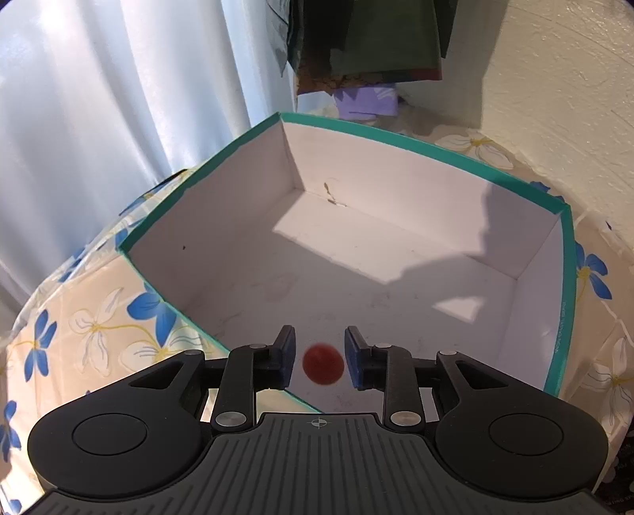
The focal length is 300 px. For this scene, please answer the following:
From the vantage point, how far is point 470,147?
0.38 metres

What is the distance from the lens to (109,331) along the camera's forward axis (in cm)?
26.8

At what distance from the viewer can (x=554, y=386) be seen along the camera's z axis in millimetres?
103

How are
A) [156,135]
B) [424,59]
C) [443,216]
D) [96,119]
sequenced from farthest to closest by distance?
[156,135]
[96,119]
[443,216]
[424,59]

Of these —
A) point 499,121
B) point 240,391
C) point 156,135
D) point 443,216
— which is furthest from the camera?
point 156,135

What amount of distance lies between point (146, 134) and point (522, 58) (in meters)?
0.55

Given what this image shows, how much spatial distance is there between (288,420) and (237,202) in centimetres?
26.6

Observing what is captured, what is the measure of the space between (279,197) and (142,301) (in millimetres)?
201

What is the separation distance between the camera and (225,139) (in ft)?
1.49

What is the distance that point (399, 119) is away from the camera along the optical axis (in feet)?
1.43

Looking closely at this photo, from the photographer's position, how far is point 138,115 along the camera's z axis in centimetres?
33.9

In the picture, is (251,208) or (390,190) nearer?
(390,190)

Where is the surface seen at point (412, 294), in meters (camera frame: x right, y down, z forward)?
(0.087, 0.030, 0.260)

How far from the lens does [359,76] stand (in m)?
0.28

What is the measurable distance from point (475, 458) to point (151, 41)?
0.47 m

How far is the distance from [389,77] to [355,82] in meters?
0.04

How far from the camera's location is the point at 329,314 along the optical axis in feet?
0.84

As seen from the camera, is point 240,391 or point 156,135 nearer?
point 240,391

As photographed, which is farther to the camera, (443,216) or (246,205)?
(246,205)

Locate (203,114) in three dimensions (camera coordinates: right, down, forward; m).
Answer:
(-0.178, -0.229, 0.398)

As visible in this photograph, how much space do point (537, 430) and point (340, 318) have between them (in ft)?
0.70

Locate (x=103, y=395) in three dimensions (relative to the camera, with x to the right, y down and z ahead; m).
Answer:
(-0.056, 0.035, 0.056)

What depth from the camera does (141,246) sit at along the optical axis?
0.21 meters
